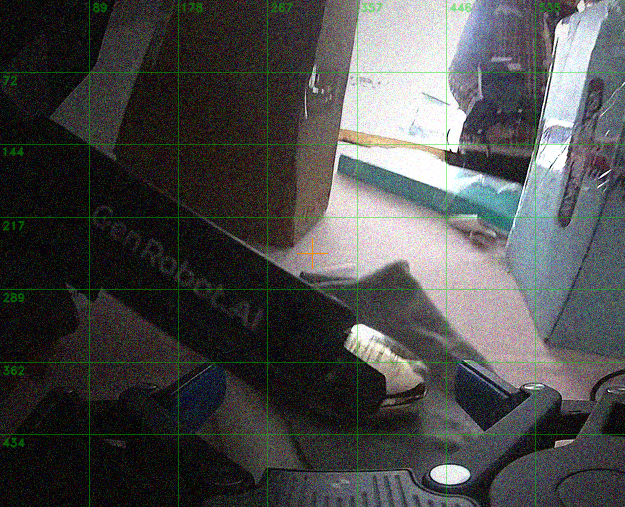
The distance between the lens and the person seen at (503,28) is 78 centimetres.
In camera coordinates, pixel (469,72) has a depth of 85 centimetres.
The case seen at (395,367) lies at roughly 15 centimetres from the camera.
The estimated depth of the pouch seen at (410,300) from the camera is 22 centimetres.
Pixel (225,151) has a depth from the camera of 31 centimetres.
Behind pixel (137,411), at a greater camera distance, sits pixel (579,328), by 16 centimetres.
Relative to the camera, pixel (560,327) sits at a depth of 24 centimetres.
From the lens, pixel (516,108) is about 79 centimetres away.
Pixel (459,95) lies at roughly 89 centimetres from the camera.
